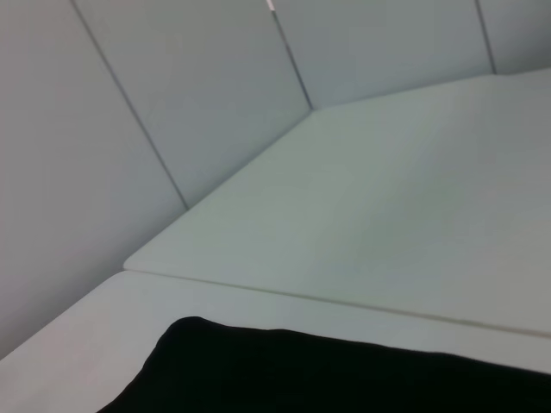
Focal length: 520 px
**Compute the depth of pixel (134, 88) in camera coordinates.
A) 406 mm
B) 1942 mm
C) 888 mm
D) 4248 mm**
C

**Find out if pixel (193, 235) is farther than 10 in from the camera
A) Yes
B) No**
A

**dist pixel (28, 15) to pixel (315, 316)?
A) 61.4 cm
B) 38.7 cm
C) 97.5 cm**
A

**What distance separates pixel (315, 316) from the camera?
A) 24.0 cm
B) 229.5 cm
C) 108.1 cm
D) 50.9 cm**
D

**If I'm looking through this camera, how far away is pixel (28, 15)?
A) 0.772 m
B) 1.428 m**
A

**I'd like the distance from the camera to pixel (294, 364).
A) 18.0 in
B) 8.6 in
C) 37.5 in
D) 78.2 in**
A

